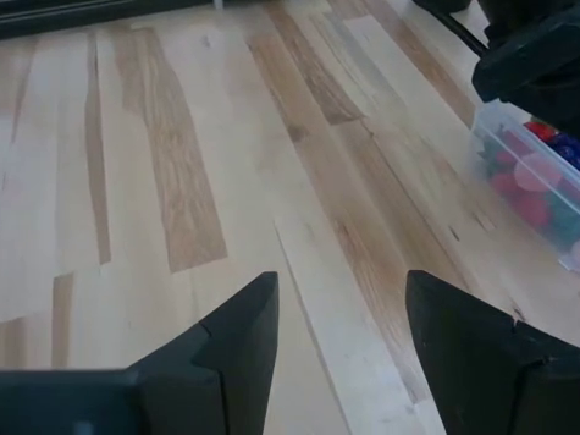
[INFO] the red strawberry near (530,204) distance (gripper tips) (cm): 26.6
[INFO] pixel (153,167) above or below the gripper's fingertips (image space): above
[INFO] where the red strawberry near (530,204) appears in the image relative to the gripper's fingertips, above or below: above
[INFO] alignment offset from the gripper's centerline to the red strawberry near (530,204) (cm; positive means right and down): (16.8, 4.5)
